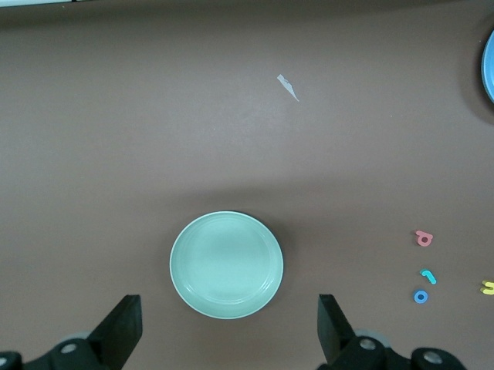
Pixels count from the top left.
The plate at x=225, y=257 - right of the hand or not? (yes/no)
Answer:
no
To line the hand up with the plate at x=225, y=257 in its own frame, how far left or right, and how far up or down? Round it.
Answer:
left 3 centimeters; down 10 centimeters
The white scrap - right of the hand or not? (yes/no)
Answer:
yes
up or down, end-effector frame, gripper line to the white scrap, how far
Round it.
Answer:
up 21 centimeters
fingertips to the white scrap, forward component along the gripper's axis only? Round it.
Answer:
~36 centimeters
